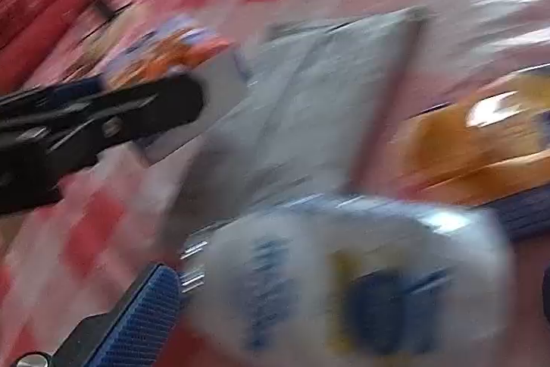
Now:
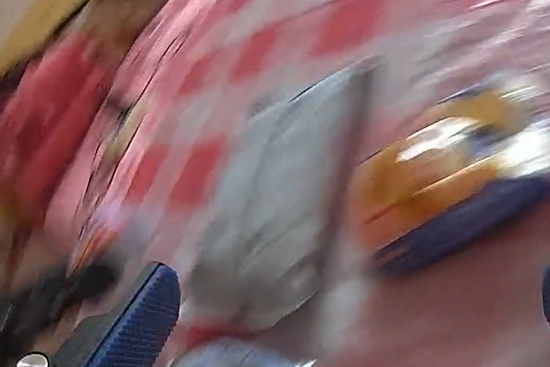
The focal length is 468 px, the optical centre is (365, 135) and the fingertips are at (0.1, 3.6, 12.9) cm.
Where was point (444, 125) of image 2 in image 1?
[516, 99]
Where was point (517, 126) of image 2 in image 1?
out of view
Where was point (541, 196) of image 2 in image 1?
out of view
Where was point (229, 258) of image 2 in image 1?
[230, 195]
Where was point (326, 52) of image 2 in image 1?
out of view
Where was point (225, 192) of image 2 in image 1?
[233, 118]
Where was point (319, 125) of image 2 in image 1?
[357, 66]
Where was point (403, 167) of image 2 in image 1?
[468, 134]
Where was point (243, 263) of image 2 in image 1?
[246, 205]
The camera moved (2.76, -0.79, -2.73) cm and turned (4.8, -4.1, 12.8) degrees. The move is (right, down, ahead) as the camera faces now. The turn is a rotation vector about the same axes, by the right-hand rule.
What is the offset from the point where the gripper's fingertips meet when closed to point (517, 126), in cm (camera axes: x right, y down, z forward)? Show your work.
In image 1: out of view, so can't triangulate
Depth ≈ 15.0 cm
Right of the camera = (x − centre x) × depth ÷ focal length = (517 − 365) × 15.0 ÷ 468 = 4.9 cm
Down from the camera = (y − centre y) × depth ÷ focal length = (126 − 135) × 15.0 ÷ 468 = -0.3 cm
From the fingertips = (right, down, depth) − fingertips = (4.9, -0.3, 15.0) − (0.1, 3.6, 12.9) = (4.8, -3.9, 2.1) cm
Between the fingers? no
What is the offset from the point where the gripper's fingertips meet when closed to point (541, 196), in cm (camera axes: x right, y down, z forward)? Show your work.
In image 1: out of view, so can't triangulate
Depth ≈ 13.6 cm
Right of the camera ≈ 5.4 cm
Down from the camera ≈ 1.8 cm
From the fingertips = (right, down, depth) − fingertips = (5.4, 1.8, 13.6) − (0.1, 3.6, 12.9) = (5.3, -1.8, 0.7) cm
Between the fingers? no
